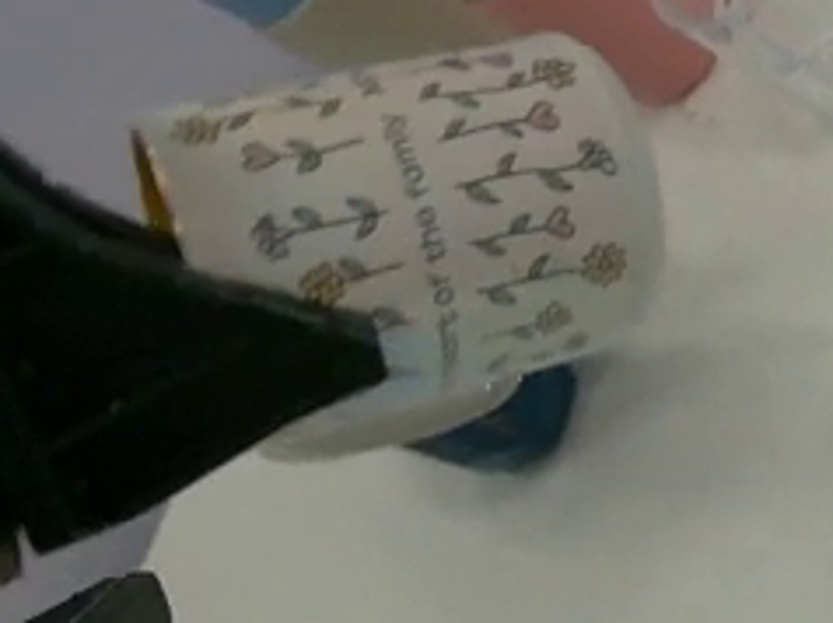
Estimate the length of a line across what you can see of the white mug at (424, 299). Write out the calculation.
True size: about 9.1 cm
Edges: (375, 69), (451, 425)
Size in the image = sqrt((451 - 375)^2 + (425 - 69)^2) = 364 px
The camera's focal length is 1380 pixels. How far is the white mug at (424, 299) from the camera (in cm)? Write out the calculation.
Distance = focal length * true size / size in the image = 1380 * 9.1 / 364 = 34.5 cm
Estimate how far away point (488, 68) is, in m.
0.334
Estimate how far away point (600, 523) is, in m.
0.543
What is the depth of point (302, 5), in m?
0.607
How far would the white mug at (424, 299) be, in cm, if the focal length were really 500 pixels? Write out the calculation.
Distance = focal length * true size / size in the image = 500 * 9.1 / 364 = 12.5 cm
